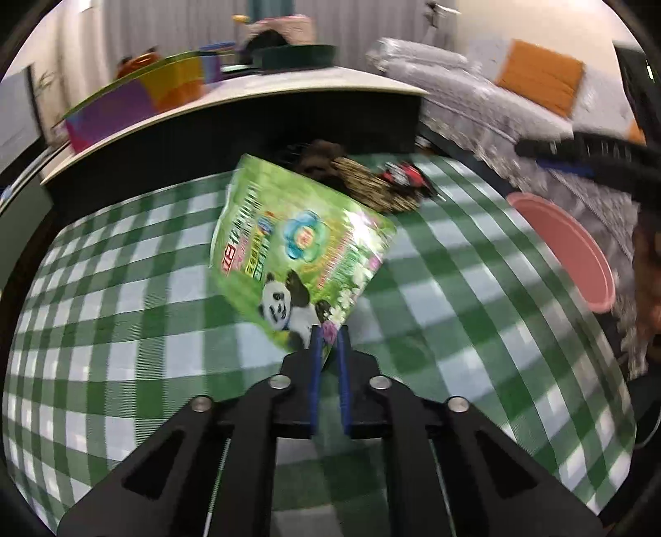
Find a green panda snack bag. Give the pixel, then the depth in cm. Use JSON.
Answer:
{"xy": [298, 244], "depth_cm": 13.5}

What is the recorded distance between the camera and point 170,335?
15.2 cm

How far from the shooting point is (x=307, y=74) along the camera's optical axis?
0.282 metres

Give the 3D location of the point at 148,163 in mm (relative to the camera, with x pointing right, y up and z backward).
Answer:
(-232, 136, -243)

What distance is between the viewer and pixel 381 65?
1.218 meters

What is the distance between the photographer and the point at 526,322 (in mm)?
156

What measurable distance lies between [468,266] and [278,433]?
19.3 centimetres

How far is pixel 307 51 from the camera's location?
0.965 feet

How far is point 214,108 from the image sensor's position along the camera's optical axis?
22.3cm

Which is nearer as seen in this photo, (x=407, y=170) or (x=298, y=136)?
(x=407, y=170)

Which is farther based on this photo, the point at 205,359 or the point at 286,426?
the point at 205,359

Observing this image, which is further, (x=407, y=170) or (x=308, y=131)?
(x=308, y=131)

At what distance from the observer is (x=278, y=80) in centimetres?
27.4

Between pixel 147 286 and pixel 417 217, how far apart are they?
0.259m

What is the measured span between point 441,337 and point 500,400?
6.3cm

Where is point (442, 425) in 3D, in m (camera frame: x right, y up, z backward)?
(0.034, -0.047, -0.061)

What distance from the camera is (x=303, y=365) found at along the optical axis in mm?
90

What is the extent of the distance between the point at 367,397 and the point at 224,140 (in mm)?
302

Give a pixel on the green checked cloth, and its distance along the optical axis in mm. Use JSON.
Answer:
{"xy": [124, 314], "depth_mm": 159}
